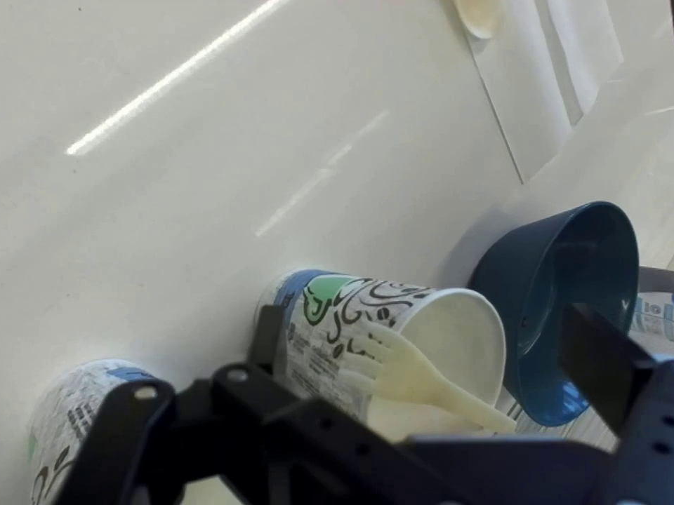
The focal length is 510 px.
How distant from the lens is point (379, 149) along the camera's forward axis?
0.323m

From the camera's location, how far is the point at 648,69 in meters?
0.517

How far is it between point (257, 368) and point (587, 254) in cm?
39.6

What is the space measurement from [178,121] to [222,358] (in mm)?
126

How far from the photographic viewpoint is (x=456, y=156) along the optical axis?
368mm

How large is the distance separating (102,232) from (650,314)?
520mm

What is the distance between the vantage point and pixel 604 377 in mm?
135

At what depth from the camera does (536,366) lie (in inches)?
17.82

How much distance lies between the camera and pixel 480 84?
37.0 centimetres

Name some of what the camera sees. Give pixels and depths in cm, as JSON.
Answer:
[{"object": "pale fork", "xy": [403, 372], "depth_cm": 19.0}, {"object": "cup", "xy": [327, 315], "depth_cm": 22.7}]

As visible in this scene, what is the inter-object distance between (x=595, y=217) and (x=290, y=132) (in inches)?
9.96

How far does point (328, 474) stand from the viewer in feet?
0.266

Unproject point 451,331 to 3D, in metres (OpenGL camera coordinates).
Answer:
(0.050, -0.035, -0.226)

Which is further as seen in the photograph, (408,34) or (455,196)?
(455,196)

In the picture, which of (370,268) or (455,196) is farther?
(455,196)

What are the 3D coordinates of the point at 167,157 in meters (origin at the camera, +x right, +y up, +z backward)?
(-0.080, 0.045, -0.243)

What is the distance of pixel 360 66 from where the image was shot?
0.302 m

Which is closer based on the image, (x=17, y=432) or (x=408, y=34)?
(x=17, y=432)
